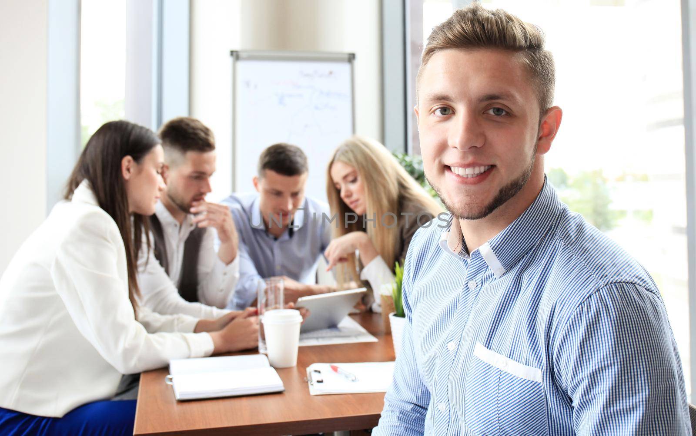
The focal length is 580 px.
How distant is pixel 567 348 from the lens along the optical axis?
31.1 inches

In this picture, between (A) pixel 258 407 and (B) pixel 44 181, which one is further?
(B) pixel 44 181

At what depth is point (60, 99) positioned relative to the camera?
287cm

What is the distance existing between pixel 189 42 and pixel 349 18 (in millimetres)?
1104

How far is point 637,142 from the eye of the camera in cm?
233

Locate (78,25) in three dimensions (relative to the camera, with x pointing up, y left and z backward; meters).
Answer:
(0.99, 1.38, -2.96)

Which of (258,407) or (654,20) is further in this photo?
(654,20)

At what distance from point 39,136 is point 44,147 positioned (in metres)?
0.06

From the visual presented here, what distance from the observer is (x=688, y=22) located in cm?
183

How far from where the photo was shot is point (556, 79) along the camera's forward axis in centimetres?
100

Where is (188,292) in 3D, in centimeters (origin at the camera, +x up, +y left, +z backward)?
(-35, 75, -274)

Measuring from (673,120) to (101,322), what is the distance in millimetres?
1999

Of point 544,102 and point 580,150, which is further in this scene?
point 580,150

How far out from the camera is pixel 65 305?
1.65 metres

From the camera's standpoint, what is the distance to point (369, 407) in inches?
49.3

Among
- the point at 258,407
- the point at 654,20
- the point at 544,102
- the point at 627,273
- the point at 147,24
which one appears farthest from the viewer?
the point at 147,24

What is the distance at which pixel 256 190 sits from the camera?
3.62 metres

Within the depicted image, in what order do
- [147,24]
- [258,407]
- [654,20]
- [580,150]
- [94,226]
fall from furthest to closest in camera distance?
[147,24], [580,150], [654,20], [94,226], [258,407]

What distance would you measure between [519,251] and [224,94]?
10.7 ft

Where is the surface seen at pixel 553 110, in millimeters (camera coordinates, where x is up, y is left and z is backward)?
(177, -339, -957)

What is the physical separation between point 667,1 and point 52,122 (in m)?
2.72

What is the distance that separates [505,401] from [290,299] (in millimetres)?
1445

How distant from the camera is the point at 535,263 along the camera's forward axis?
912 mm
